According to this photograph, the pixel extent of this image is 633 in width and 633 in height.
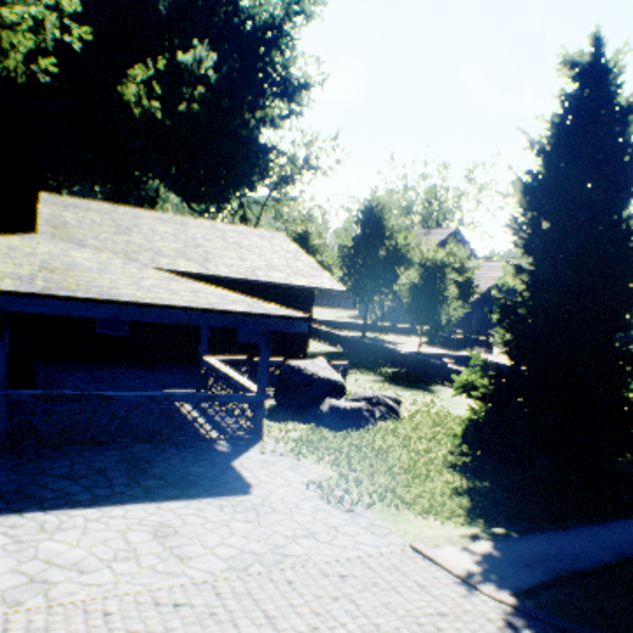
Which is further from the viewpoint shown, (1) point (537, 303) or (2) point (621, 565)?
(1) point (537, 303)

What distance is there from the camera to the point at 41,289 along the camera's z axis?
33.3ft

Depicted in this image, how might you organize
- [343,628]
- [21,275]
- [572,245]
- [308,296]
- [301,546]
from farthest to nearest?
[308,296], [572,245], [21,275], [301,546], [343,628]

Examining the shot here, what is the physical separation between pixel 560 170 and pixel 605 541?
8.28 meters

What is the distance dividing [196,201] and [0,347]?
181 feet

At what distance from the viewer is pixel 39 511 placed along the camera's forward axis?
8.10 metres

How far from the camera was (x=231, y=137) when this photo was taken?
5624 centimetres

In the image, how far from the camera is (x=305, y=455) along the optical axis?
11857mm

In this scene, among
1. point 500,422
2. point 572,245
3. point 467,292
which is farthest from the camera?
point 467,292

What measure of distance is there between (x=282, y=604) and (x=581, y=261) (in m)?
9.89

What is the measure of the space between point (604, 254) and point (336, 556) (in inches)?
367

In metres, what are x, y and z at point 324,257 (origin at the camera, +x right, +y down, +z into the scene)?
(0.70, -3.81, 39.62)

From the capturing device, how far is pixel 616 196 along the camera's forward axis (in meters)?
13.1

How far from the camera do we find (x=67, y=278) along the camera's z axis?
11161 mm

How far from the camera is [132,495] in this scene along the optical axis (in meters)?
8.96

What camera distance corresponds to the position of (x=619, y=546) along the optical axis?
27.9ft

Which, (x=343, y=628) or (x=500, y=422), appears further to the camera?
(x=500, y=422)

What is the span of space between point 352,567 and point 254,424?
19.2 feet

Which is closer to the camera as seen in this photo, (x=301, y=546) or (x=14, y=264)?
(x=301, y=546)

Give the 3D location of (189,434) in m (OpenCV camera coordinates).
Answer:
(-2.83, 2.72, 12.63)

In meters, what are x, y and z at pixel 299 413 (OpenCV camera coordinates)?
(-0.42, 2.78, 15.53)

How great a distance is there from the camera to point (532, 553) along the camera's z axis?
26.1ft

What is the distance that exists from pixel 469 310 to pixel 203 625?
4472cm
